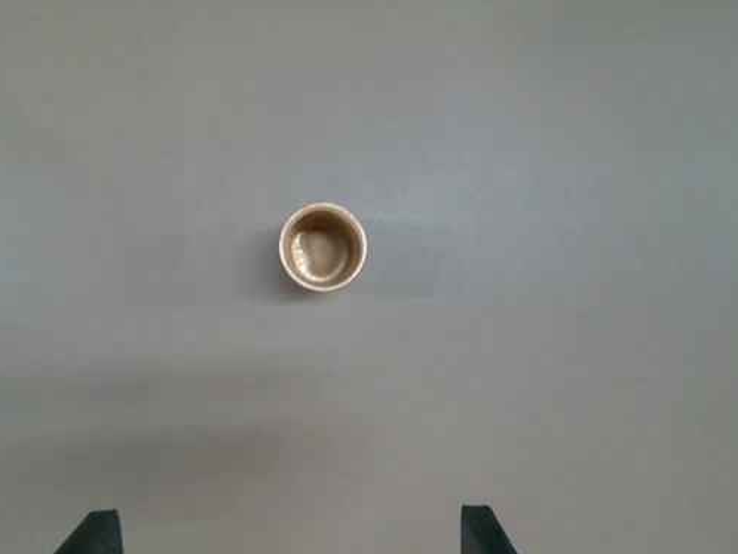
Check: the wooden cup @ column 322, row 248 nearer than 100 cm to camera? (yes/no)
yes

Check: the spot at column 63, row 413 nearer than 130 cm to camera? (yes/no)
yes

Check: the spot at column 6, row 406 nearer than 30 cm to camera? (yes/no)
no

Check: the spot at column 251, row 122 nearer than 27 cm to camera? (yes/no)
no

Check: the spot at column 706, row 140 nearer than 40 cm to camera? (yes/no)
no

